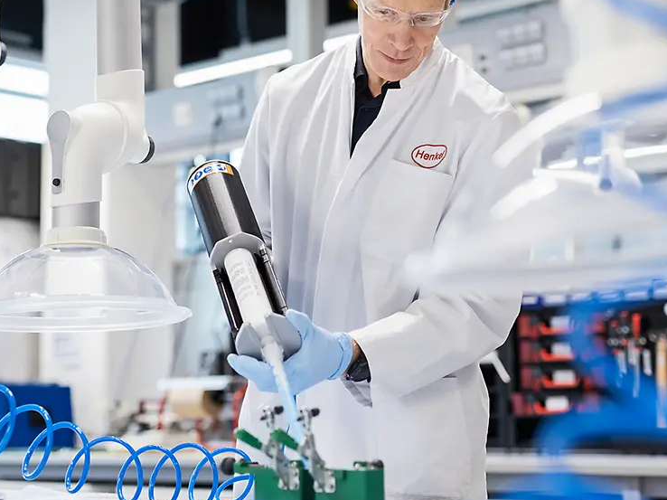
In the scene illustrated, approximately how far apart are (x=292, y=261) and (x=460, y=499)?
1.43 feet

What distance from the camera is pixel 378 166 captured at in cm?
165

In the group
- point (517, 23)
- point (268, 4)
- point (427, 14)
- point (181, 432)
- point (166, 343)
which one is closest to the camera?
point (427, 14)

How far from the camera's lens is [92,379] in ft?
16.1

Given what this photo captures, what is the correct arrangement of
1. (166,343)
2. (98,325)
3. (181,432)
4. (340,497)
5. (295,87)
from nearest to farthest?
(340,497) → (98,325) → (295,87) → (181,432) → (166,343)

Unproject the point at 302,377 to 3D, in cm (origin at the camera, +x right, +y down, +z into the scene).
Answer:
(-4, 15, 125)

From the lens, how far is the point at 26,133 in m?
8.78

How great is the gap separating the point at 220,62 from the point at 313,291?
209 inches

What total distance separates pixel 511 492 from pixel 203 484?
1.53m

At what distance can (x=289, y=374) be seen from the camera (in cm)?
122

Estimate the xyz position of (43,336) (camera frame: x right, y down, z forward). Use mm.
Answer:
(-1409, 422, 5268)

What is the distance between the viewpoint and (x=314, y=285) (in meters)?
1.69

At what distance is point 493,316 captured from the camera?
1.50 metres

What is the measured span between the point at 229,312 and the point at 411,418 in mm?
489

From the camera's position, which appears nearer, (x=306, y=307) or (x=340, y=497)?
(x=340, y=497)

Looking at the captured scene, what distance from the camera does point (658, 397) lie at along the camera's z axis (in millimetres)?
3151

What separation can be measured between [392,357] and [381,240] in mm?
251

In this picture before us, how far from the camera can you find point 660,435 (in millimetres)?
3140

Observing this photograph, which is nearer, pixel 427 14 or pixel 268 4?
pixel 427 14

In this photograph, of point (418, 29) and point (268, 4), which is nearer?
point (418, 29)

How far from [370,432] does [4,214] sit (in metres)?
4.13

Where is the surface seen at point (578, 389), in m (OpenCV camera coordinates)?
(0.80, 0.45, 3.59)

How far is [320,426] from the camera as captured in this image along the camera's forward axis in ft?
5.44
